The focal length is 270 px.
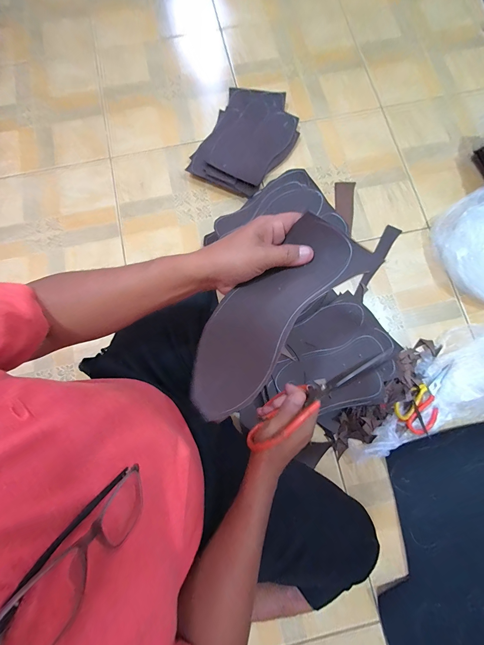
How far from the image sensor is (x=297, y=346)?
24.64 inches

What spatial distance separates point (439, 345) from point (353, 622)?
0.608 m

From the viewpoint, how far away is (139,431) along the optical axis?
1.001 ft

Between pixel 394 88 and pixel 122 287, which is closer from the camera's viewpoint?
pixel 122 287

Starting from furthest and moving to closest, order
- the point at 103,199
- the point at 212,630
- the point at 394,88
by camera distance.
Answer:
the point at 394,88 > the point at 103,199 > the point at 212,630

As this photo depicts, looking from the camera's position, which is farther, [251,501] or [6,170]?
[6,170]

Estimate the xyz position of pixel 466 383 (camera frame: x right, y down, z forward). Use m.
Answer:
(0.507, 0.138, 0.607)

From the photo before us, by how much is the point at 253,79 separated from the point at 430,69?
550 millimetres

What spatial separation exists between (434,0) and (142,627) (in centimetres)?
160.1

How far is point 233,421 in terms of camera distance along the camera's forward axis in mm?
600

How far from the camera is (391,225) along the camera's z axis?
0.711 metres

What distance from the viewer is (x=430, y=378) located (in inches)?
24.43

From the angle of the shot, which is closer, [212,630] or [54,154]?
[212,630]

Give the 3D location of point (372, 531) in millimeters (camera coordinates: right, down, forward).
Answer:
(243, 389, 500)

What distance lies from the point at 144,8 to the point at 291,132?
0.658m

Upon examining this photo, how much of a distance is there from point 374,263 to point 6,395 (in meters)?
0.743

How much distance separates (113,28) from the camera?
32.68 inches

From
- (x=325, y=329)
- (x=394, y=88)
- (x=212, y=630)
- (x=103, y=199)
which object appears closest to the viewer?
(x=212, y=630)

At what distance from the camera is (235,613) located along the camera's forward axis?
0.985 feet

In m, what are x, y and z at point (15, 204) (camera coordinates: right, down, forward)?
(-0.618, -0.322, 0.732)

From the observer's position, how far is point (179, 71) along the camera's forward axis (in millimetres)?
801

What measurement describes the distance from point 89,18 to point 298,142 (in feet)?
2.504

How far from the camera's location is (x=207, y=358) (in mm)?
325
